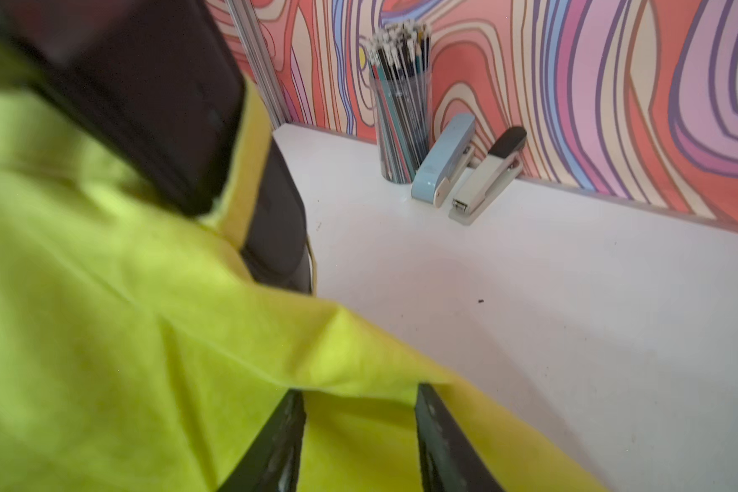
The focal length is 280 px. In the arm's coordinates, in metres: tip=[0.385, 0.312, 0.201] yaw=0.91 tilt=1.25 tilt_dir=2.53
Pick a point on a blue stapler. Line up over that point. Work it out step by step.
Blue stapler: pixel (443, 158)
Spot straight below the gripper: (401, 482)
Offset right in the picture: about 0.095 m
Offset up in the picture: about 0.328 m
Picture right, in the arm's axes = (cos(yaw), sin(yaw)) = (cos(0.91), sin(0.91)) = (0.614, 0.790)
Picture up, in the arm's axes = (-sin(yaw), cos(yaw)) = (-0.790, 0.614)
Move = offset right * picture right + offset up * picture up = 0.095 * (0.614, 0.790) + 0.328 * (-0.790, 0.614) = (-0.201, 0.276) m
New position = tip + move = (0.385, 0.312) + (-0.201, 0.276) = (0.184, 0.588) m
Length of the move = sqrt((-0.201)^2 + 0.276^2) = 0.341 m
Lined up to begin with (within 0.02 m)? 0.341 >= 0.02, so no
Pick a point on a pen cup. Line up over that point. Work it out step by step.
Pen cup: pixel (403, 106)
Spot straight below the gripper: (401, 482)
Offset right in the picture: about 0.044 m
Offset up in the picture: about 0.352 m
Picture right, in the arm's axes = (cos(yaw), sin(yaw)) = (cos(0.91), sin(0.91)) = (0.614, 0.790)
Picture up, in the arm's axes = (-sin(yaw), cos(yaw)) = (-0.790, 0.614)
Move = offset right * picture right + offset up * picture up = 0.044 * (0.614, 0.790) + 0.352 * (-0.790, 0.614) = (-0.251, 0.251) m
New position = tip + move = (0.385, 0.312) + (-0.251, 0.251) = (0.134, 0.563) m
Length of the move = sqrt((-0.251)^2 + 0.251^2) = 0.355 m
Lined up to begin with (within 0.02 m)? 0.355 >= 0.02, so no
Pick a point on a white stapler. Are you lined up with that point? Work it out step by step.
White stapler: pixel (487, 177)
Spot straight below the gripper: (401, 482)
Offset right in the picture: about 0.147 m
Offset up in the picture: about 0.294 m
Picture right, in the arm's axes = (cos(yaw), sin(yaw)) = (cos(0.91), sin(0.91)) = (0.614, 0.790)
Picture up, in the arm's axes = (-sin(yaw), cos(yaw)) = (-0.790, 0.614)
Move = offset right * picture right + offset up * picture up = 0.147 * (0.614, 0.790) + 0.294 * (-0.790, 0.614) = (-0.142, 0.297) m
New position = tip + move = (0.385, 0.312) + (-0.142, 0.297) = (0.243, 0.609) m
Length of the move = sqrt((-0.142)^2 + 0.297^2) = 0.329 m
Lined up (within 0.02 m)? 0.329 >= 0.02, so no
